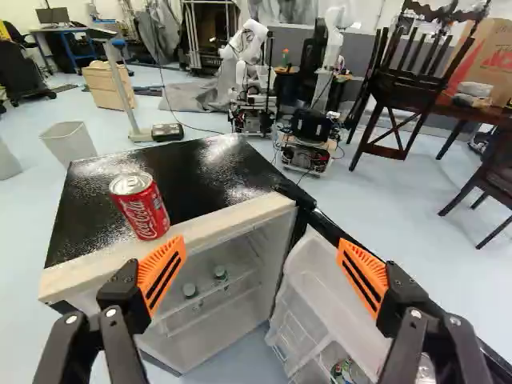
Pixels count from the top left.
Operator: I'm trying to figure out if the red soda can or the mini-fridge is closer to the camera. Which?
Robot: the red soda can
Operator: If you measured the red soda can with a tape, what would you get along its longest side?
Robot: 0.112 metres
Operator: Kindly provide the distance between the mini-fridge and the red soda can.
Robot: 0.259 metres
